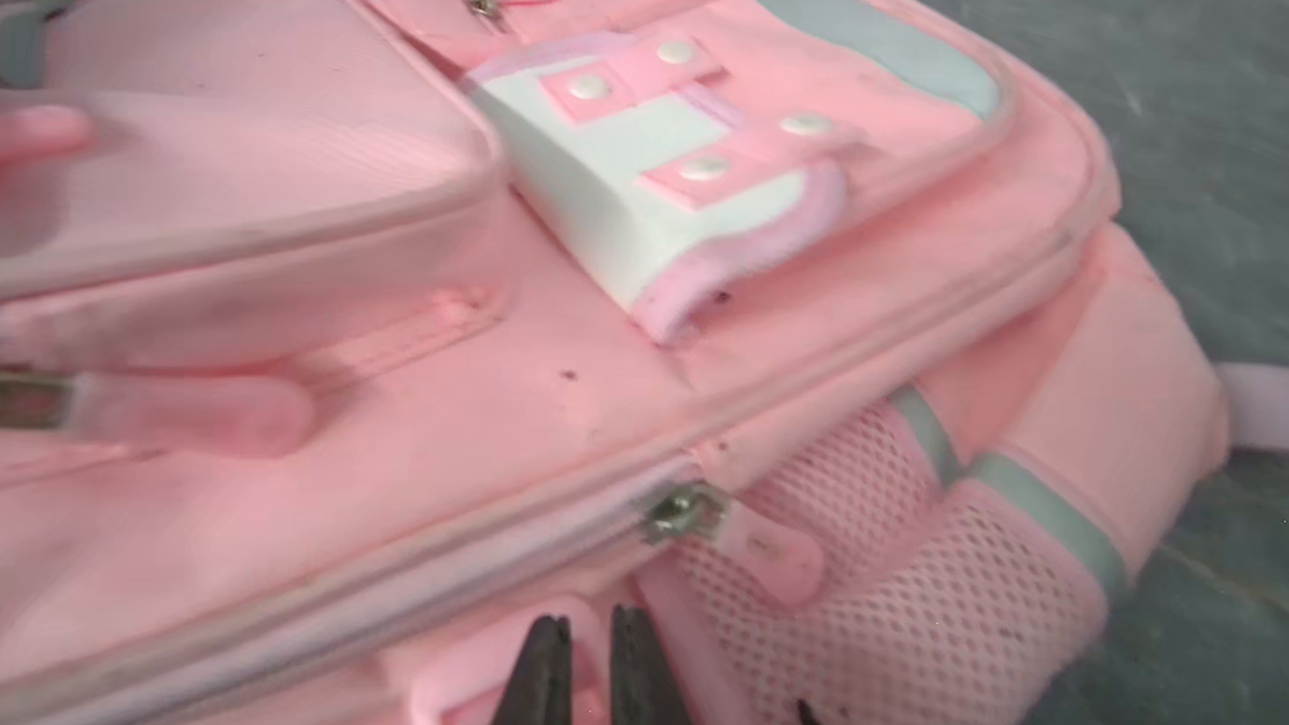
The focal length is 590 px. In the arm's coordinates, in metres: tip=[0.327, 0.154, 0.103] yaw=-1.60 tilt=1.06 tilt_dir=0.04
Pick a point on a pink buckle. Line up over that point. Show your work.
Pink buckle: at (655, 66)
Where the gripper would land: (587, 646)
Offset right in the image ≈ 0.023 m
Offset up in the image ≈ 0.154 m
Image right, in the arm's axes = (cos(yaw), sin(yaw)) = (cos(-1.60), sin(-1.60)) = (-0.029, -1.000)
Image up, in the arm's axes = (-sin(yaw), cos(yaw)) = (1.000, -0.029)
Move = offset right × image right + offset up × image up = 0.023 × (-0.029, -1.000) + 0.154 × (1.000, -0.029) = (0.153, -0.027) m
New position = tip + move = (0.327, 0.154) + (0.153, -0.027) = (0.480, 0.127) m
Distance to move = √(0.153² + (-0.027)²) = 0.155 m
Lined up before moving (within 0.02 m)? 0.155 ≥ 0.02, so no
